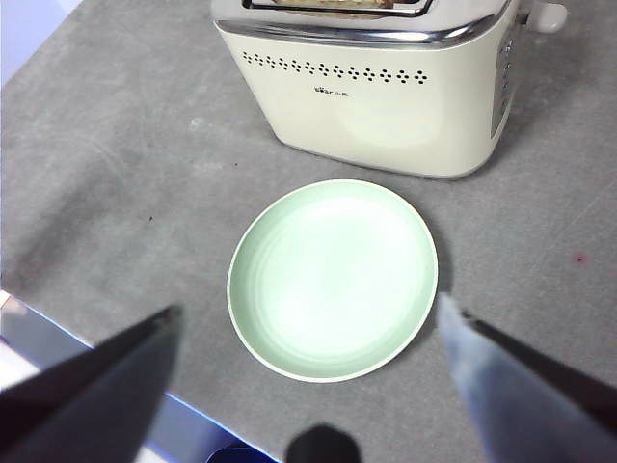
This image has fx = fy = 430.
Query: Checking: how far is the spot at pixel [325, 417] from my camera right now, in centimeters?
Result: 36.7
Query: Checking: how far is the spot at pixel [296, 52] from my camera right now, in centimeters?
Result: 34.8
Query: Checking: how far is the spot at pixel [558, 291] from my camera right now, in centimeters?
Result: 36.3
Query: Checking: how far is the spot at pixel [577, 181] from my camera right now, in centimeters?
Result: 40.3
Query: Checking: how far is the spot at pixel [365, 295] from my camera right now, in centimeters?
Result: 40.4
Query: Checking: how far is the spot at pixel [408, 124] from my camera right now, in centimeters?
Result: 37.1
